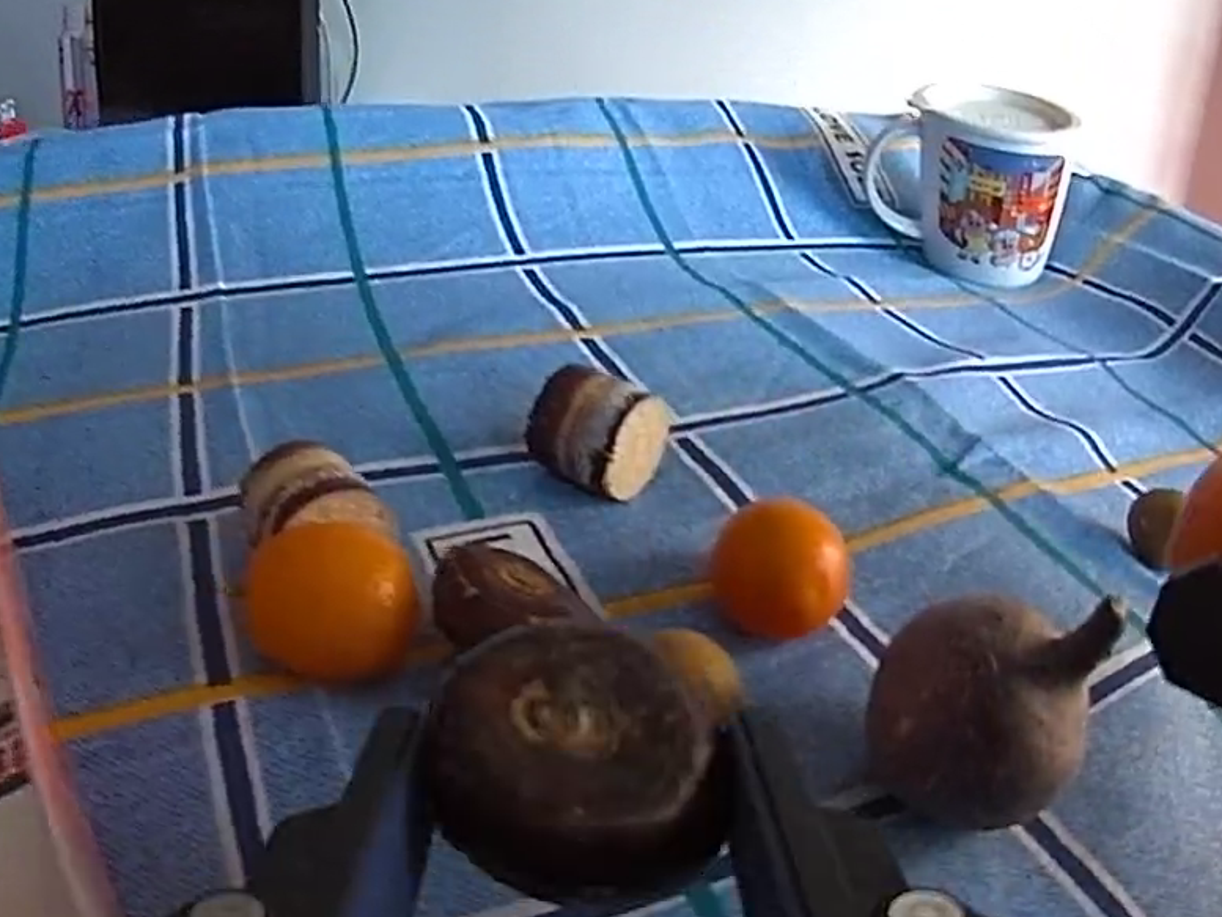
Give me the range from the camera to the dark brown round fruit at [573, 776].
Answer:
10.4 cm.
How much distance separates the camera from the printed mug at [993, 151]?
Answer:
44.1 cm.
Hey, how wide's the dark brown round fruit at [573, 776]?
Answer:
3.3 cm.
